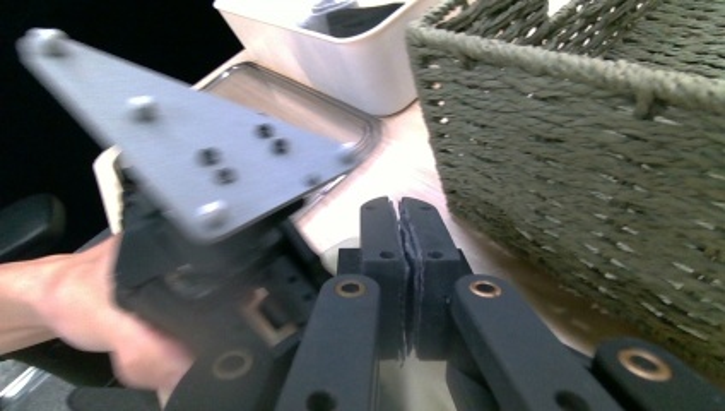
front-most of pixel (594,50), pixel (185,257): pixel (185,257)
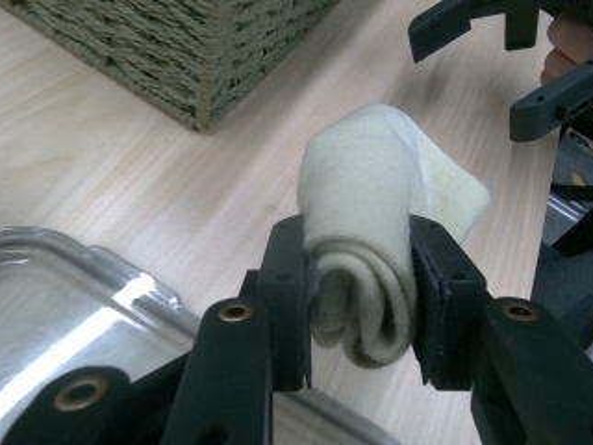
front-most of pixel (278,399), pixel (62,132): pixel (278,399)
